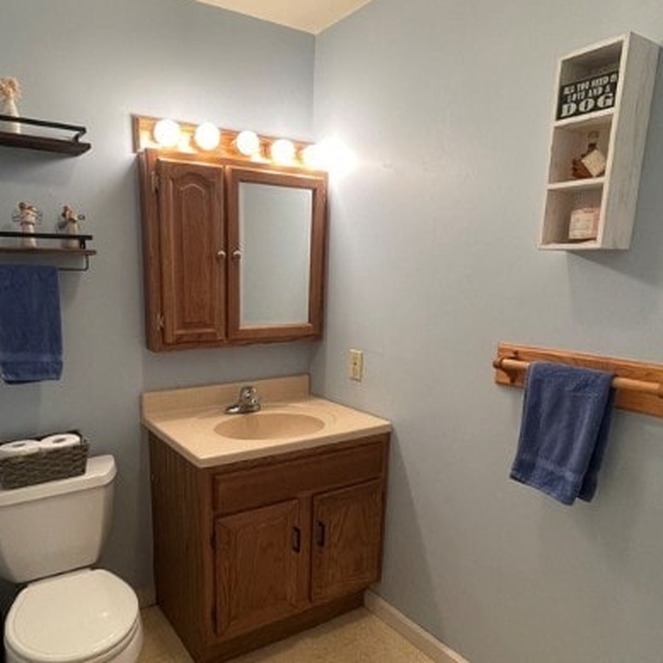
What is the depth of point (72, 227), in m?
1.772
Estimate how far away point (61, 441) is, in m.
1.749
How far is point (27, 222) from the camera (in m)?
1.700
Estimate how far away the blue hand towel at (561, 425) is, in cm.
139.8
